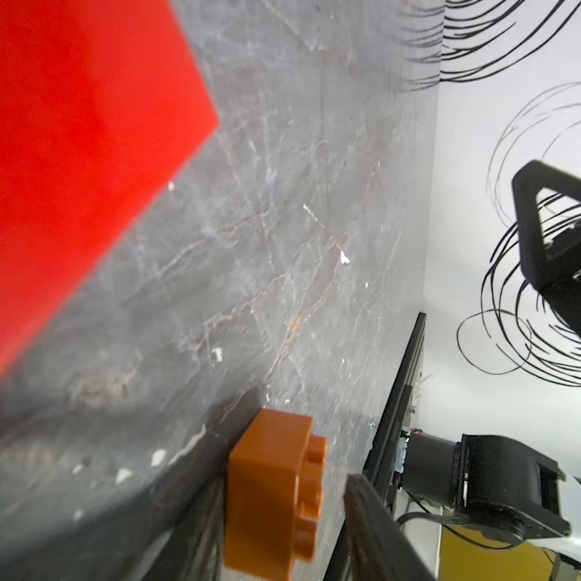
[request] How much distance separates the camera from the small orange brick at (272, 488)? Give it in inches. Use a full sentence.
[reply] In this image, the depth of the small orange brick at (272, 488) is roughly 3.3 inches.
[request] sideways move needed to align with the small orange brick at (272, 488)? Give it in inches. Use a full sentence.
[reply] Measured sideways from the fingers, the position of the small orange brick at (272, 488) is 0.1 inches to the left.
